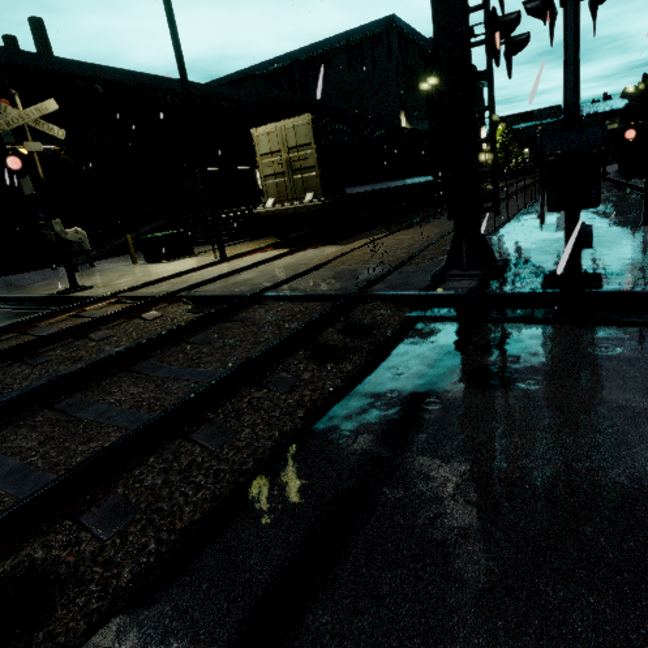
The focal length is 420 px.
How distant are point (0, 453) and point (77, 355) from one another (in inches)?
118

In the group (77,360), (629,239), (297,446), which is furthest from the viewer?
(629,239)

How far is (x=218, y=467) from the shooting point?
3.26m

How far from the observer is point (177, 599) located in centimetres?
230

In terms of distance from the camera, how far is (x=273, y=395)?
4.16 meters

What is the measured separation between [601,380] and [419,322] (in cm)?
250

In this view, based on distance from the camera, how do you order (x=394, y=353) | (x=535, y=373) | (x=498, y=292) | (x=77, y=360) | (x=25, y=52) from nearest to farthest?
(x=535, y=373)
(x=394, y=353)
(x=498, y=292)
(x=77, y=360)
(x=25, y=52)

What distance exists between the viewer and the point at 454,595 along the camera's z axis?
204cm

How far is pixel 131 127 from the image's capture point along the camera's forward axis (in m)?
26.9

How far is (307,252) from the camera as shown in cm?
1265

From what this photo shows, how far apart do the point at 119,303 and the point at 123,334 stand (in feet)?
9.75

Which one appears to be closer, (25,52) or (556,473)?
(556,473)

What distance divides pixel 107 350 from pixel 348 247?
703 centimetres

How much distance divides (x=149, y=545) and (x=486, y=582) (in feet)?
6.38

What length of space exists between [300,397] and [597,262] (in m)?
5.28

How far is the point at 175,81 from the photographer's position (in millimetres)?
28318

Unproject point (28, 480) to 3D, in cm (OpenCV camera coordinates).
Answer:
(-231, 122, 345)

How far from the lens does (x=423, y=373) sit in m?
4.29

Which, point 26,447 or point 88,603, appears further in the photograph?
point 26,447

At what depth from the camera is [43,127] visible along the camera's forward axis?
1101cm

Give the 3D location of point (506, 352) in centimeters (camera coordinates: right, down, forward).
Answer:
(197, 30, 443)

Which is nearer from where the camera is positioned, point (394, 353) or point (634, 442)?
point (634, 442)

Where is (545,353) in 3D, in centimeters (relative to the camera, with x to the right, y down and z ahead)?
(230, 30, 424)
